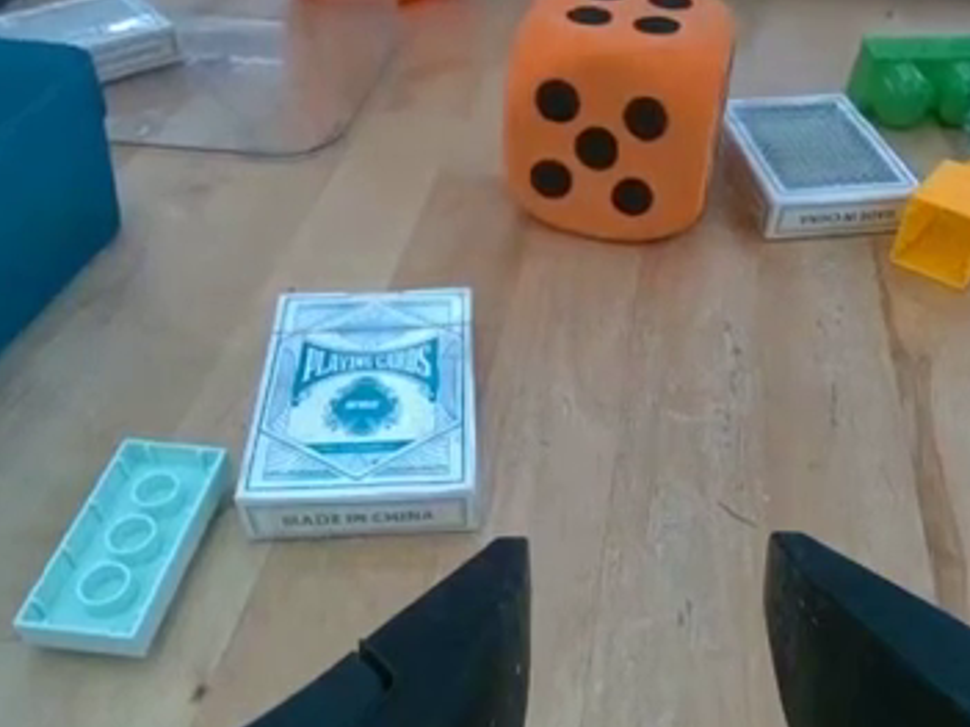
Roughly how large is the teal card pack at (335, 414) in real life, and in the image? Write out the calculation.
True span: about 6.4 cm
Endpoints: (255, 417), (473, 410)
Span in the image = sqrt((473 - 255)^2 + (417 - 410)^2) = 218 px
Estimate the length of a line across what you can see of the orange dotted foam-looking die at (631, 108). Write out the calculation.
True span: about 8.1 cm
Endpoints: (506, 88), (718, 123)
Span in the image = sqrt((718 - 506)^2 + (123 - 88)^2) = 215 px
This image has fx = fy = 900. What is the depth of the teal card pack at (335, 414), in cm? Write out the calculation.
Depth = focal length * true span / span in the image = 900 * 6.4 / 218 = 26.4 cm
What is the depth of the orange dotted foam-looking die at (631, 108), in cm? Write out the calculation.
Depth = focal length * true span / span in the image = 900 * 8.1 / 215 = 33.9 cm
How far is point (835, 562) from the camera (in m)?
0.10
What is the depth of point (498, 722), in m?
0.08
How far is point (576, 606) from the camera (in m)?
0.24
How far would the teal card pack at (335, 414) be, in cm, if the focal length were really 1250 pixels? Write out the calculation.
Depth = focal length * true span / span in the image = 1250 * 6.4 / 218 = 36.7 cm
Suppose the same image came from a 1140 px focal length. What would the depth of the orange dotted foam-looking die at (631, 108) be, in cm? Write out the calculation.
Depth = focal length * true span / span in the image = 1140 * 8.1 / 215 = 42.9 cm
